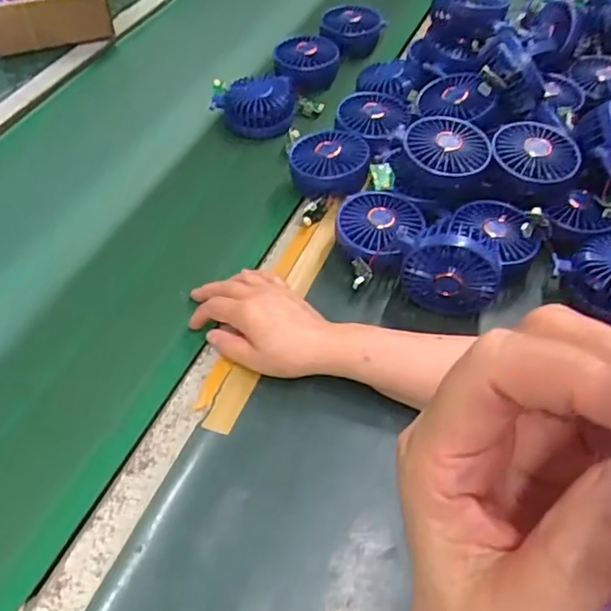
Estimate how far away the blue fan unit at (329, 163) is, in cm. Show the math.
Edge pixels: (288, 163), (370, 163)
Physical span ≈ 8.9 cm
Span in the image = 370 − 288 = 82 px
Focal length ≈ 620 px
Distance = focal length × physical span ÷ span in the image = 620 × 8.9 ÷ 82 = 67.3 cm
